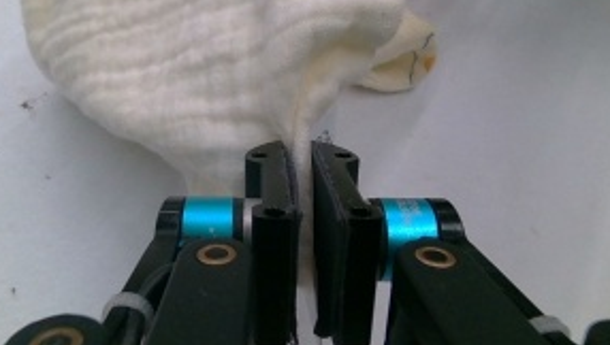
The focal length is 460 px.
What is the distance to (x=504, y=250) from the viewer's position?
184mm

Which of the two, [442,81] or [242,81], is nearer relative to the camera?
[242,81]

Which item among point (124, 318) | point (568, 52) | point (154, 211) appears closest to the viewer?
point (124, 318)

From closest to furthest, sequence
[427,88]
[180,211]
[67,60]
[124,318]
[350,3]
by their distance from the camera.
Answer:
[124,318] < [180,211] < [350,3] < [67,60] < [427,88]

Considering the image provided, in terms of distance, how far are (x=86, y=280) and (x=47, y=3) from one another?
4.06 inches

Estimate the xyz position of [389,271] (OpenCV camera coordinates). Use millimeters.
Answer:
(14, 17, 82)

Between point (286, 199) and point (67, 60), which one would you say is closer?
point (286, 199)

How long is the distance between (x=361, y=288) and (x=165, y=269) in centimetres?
3.3

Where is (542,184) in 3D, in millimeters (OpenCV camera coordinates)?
(98, 5, 204)

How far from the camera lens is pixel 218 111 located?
13.2 centimetres

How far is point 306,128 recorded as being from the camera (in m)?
0.12

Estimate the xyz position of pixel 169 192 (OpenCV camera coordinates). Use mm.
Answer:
(-55, 8, 181)

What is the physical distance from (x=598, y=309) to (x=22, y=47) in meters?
0.27

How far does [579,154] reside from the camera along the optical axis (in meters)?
0.21

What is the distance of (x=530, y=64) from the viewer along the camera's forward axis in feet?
0.80

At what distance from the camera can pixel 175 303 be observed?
0.06 metres

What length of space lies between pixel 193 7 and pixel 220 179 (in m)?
0.06

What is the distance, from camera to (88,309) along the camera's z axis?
0.15 metres

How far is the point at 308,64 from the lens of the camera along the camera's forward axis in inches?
4.63

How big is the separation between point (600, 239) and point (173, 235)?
176mm

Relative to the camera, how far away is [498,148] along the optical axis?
0.697ft

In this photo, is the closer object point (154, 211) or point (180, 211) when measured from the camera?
point (180, 211)

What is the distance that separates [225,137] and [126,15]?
0.06 meters
